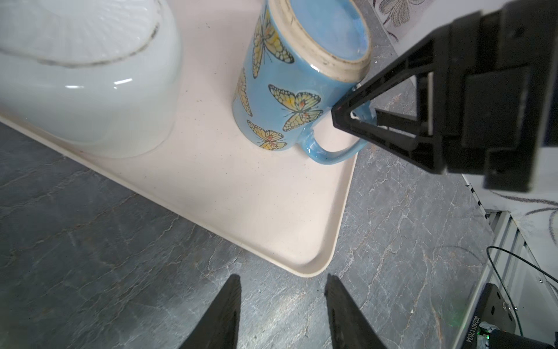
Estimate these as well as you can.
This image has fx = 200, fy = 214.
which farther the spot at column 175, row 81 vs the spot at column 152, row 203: The spot at column 152, row 203.
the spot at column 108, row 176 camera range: 137 mm.
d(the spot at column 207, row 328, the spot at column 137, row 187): 127 mm.
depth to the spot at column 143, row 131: 123 mm.
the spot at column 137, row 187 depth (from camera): 149 mm.
